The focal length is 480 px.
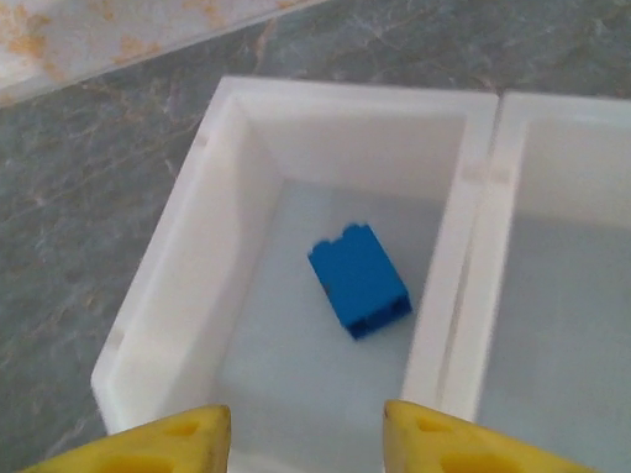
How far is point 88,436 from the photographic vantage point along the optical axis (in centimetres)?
25.1

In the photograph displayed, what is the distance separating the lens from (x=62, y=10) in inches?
13.75

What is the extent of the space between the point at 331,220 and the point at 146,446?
0.20 m

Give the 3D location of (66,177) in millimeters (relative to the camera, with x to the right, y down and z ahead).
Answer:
(-175, -41, 333)

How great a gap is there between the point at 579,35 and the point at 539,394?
0.20 m

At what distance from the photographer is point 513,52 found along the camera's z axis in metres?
0.28

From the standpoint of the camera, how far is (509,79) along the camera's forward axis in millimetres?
272

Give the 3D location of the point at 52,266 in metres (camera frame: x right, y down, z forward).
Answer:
(-0.169, 0.019, 0.304)

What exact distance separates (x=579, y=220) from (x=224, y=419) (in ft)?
0.66

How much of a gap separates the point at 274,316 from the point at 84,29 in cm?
27.8

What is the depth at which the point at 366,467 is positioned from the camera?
0.227 ft

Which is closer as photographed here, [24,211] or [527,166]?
[527,166]

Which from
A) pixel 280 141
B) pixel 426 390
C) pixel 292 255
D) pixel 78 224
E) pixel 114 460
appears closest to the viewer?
pixel 114 460

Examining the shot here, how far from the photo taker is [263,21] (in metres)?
0.34

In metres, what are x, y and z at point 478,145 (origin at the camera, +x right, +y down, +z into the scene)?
(0.058, -0.032, 0.172)

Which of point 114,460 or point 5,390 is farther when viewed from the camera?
point 5,390

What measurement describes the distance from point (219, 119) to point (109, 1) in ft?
0.69

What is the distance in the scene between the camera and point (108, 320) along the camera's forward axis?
0.908 feet

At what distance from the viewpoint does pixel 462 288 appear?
0.502ft

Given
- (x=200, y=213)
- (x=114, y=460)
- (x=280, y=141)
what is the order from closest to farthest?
(x=114, y=460) → (x=200, y=213) → (x=280, y=141)

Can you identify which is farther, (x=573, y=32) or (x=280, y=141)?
(x=573, y=32)

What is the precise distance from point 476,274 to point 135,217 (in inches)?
8.79

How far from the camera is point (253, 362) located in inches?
9.49
